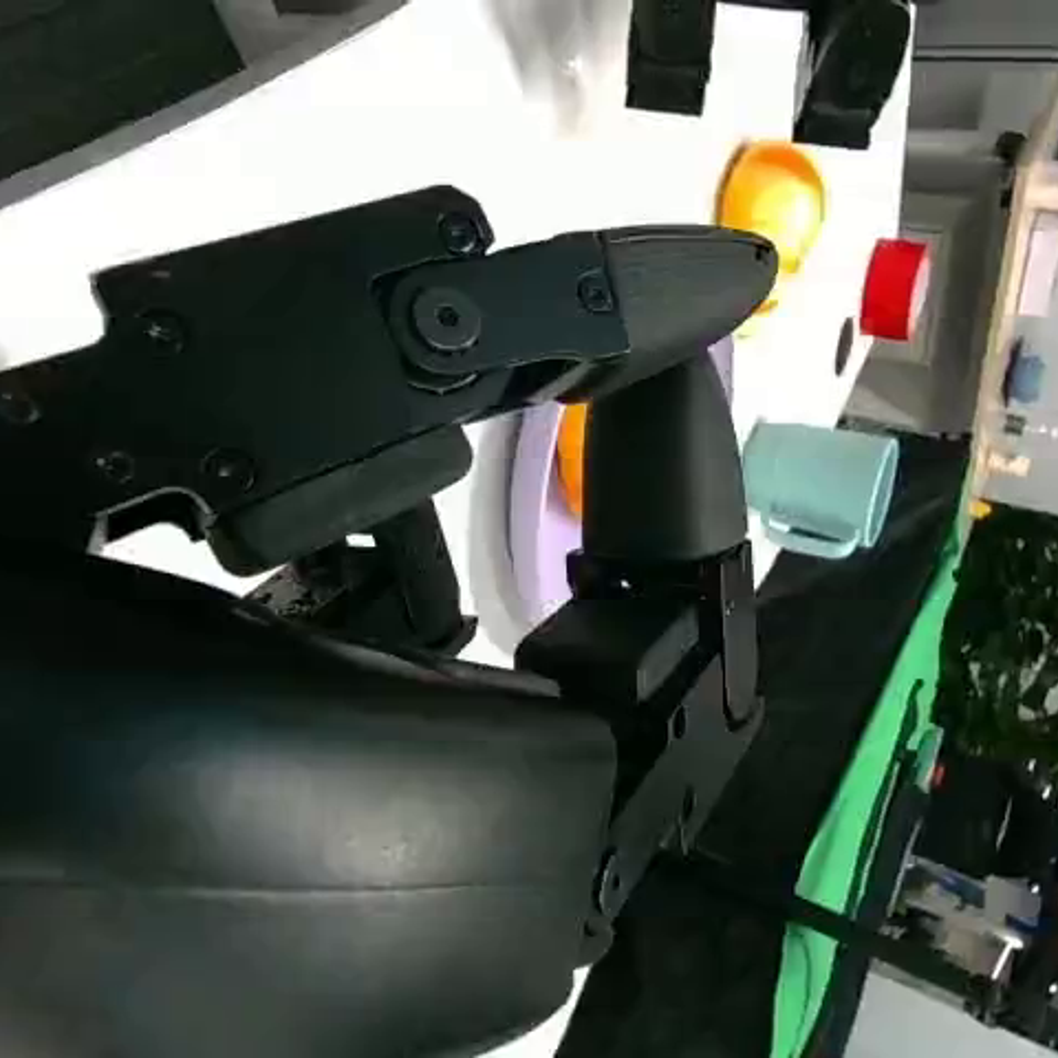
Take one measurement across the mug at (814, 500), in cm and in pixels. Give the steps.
True size ≈ 9.0 cm
Endpoints: (808, 554), (824, 429)
Size in the image = √((824 - 808)² + (554 - 429)²) = 126 px
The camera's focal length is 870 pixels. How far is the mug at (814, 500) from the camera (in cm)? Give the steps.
Depth = focal length × true size / size in the image = 870 × 9.0 / 126 = 62.1 cm
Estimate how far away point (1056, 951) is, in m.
4.27
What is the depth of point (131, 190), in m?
0.17
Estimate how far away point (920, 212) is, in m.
1.94
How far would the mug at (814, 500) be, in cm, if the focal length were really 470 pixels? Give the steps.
Depth = focal length × true size / size in the image = 470 × 9.0 / 126 = 33.6 cm
